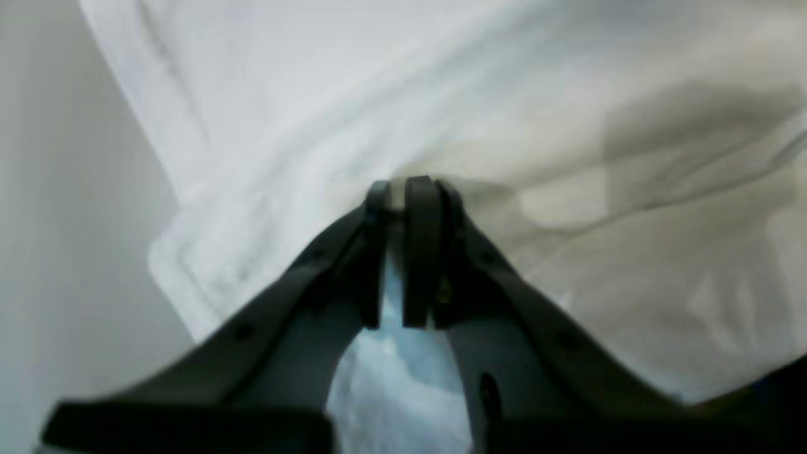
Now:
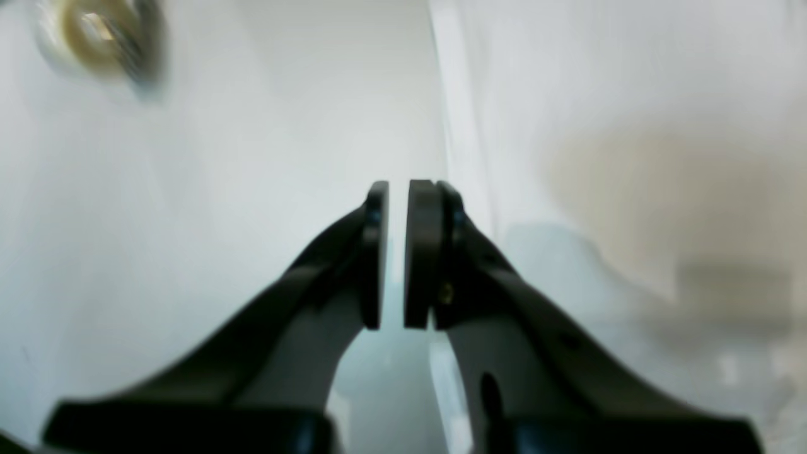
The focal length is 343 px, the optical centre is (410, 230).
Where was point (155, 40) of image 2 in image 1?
out of view
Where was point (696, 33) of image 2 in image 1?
out of view
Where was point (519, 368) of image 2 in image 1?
on the gripper
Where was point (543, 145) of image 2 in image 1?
out of view
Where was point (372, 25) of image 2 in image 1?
out of view
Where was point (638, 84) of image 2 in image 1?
out of view
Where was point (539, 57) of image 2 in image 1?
out of view
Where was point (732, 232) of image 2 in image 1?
out of view
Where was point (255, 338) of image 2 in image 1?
on the gripper
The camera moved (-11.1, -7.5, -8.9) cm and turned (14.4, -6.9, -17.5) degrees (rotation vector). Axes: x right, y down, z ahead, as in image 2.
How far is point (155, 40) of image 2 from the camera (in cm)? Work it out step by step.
Match in image 1: out of view, so can't triangulate
Depth by eye ≈ 27.2 cm
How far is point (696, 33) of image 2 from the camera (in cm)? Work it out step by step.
Match in image 1: out of view, so can't triangulate
Depth by eye ≈ 15.5 cm
